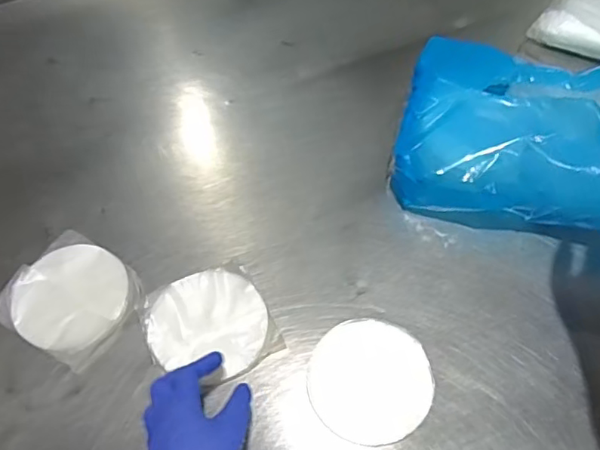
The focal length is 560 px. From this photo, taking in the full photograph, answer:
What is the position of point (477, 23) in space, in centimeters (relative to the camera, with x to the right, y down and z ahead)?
(27.7, -31.4, 86.7)

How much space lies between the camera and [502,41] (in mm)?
848

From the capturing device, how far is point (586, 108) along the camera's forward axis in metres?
0.620

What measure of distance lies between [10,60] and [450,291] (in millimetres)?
752

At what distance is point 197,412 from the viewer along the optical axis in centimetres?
46.4

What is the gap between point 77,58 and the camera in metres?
0.864

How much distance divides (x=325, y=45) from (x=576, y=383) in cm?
58.3

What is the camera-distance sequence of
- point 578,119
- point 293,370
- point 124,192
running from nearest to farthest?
point 293,370 < point 578,119 < point 124,192

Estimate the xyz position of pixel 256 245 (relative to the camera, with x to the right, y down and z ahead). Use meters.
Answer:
(-0.050, 0.023, 0.642)

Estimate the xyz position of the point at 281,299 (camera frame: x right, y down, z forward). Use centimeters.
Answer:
(-2.0, 8.1, 60.8)

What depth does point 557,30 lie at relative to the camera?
0.815 metres

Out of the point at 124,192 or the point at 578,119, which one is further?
the point at 124,192

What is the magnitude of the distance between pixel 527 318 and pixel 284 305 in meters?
0.265

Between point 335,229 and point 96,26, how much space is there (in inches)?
21.82

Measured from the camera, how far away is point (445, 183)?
65.3 cm

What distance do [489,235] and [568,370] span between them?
174 millimetres

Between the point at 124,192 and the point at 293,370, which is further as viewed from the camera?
the point at 124,192

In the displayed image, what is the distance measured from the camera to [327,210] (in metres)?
0.665

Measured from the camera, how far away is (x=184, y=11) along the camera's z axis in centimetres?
92.1

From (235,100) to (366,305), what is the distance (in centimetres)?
35.7

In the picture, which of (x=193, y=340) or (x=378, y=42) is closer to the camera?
(x=193, y=340)

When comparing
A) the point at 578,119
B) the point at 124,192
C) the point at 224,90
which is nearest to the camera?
the point at 578,119

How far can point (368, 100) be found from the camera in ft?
2.546
